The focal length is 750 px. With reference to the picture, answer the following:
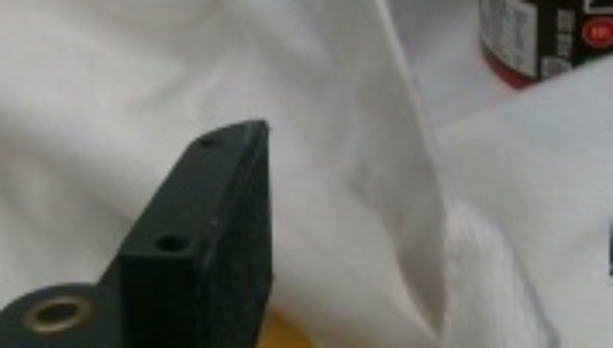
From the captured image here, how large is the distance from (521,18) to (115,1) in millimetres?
106

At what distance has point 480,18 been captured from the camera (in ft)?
0.728

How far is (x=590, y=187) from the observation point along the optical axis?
0.154 meters

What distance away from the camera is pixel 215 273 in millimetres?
74

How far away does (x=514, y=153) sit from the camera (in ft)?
0.520

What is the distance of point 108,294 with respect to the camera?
71 millimetres

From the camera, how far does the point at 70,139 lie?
5.87 inches

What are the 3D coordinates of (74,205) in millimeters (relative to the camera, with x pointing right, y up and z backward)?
(-50, -6, -166)

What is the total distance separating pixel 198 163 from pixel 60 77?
0.078 metres

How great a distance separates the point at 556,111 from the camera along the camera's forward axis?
0.159 metres

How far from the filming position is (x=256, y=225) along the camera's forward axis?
9.2 centimetres

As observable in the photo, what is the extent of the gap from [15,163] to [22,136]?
0.039 feet

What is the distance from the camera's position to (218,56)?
16.7 centimetres

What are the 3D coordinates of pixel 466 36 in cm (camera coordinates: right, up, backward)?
(5.3, 4.5, -24.1)

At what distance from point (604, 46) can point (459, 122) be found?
0.060m

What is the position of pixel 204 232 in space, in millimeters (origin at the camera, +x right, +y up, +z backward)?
(-10, -6, -75)
